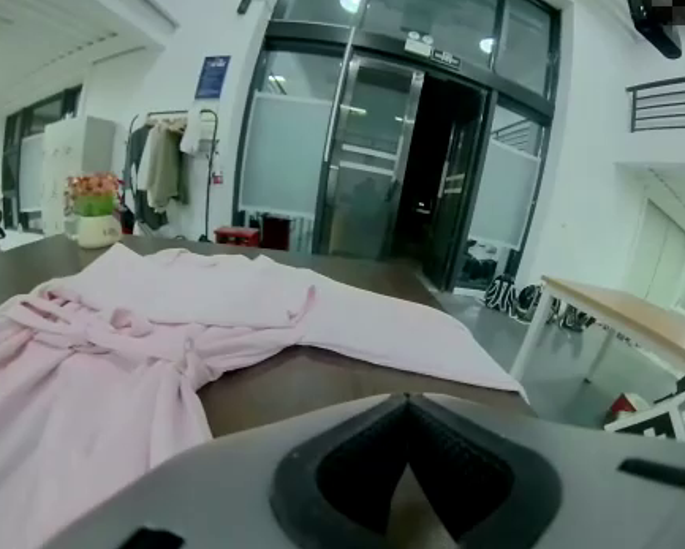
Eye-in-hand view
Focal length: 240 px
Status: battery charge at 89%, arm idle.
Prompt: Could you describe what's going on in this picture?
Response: A pale pink garment with a tied waist lies spread out on a dark brown table, with a potted plant near the table's far edge. Behind it are glass doors, one of them open onto a dark space, and a rack with clothes hanging on it. A light wooden table stands to the right, and part of the gripper fills the bottom of the view.

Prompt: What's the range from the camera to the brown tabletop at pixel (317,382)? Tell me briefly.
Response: The brown tabletop at pixel (317,382) sits about 22.4cm away.

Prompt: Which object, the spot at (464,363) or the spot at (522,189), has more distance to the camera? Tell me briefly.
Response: The spot at (522,189).

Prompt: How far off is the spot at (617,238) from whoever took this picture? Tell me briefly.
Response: The spot at (617,238) sits about 202.9cm away.

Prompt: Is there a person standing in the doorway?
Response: No, nobody is visible there.

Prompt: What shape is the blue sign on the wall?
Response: Rectangular

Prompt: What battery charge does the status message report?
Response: The battery charge is reported as 89%.

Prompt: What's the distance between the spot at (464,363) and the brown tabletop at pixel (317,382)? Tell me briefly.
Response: 17.5cm or so.

